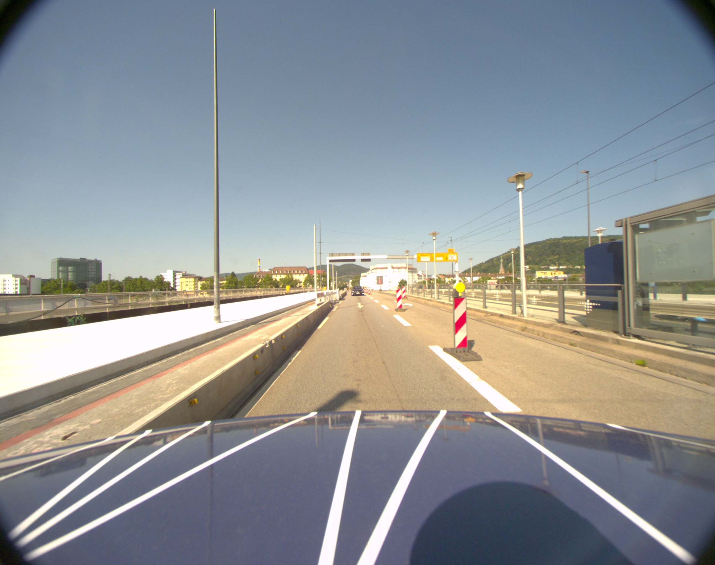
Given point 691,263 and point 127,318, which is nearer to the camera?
point 691,263

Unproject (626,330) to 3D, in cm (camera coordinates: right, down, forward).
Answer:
(514, 88, 482)

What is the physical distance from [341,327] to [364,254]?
4695 centimetres

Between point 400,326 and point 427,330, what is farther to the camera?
point 400,326

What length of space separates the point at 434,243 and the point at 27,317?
1821 cm

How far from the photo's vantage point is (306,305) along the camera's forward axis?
69.6 feet

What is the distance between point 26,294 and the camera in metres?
32.6

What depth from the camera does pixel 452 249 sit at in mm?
55555

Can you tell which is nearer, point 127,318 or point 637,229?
point 637,229

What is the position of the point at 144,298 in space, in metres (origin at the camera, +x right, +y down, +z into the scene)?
(-10.67, 0.64, 12.49)

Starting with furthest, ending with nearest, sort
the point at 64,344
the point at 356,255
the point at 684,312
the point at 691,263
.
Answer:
the point at 356,255, the point at 684,312, the point at 64,344, the point at 691,263

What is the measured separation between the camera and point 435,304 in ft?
52.1

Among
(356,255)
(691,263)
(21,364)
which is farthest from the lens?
(356,255)

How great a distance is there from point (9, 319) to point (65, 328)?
146cm

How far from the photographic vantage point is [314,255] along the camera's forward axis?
34053mm

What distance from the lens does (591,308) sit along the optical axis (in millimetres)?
5736

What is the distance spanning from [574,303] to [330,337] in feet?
49.7

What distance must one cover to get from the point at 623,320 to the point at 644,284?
0.79 m

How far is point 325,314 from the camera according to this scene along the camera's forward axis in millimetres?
13451

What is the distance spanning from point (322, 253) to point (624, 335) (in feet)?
103

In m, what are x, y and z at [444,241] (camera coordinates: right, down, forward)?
(11.76, -6.00, 34.46)

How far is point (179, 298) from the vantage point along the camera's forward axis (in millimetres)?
14920

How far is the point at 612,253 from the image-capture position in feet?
17.3
